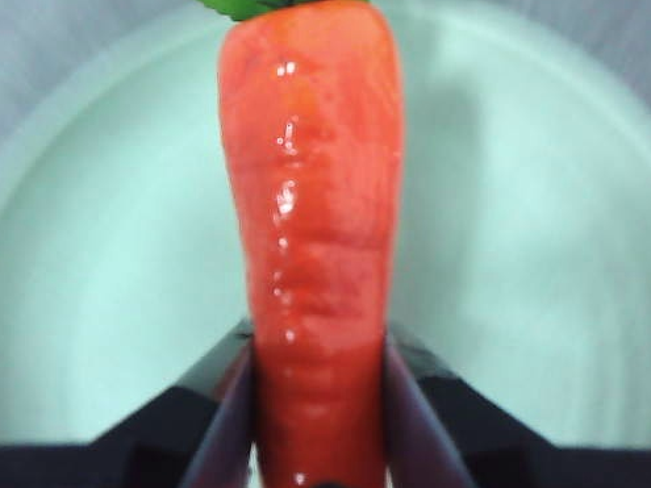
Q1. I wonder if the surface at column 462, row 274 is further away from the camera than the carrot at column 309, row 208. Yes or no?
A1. yes

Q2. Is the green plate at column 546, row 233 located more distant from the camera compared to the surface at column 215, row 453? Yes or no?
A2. yes

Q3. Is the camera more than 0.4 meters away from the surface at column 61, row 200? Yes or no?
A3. no

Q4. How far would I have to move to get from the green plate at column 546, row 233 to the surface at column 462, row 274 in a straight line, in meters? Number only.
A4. 0.026

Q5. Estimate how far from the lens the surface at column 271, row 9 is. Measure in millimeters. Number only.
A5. 122

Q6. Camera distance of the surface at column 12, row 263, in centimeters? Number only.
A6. 19.5

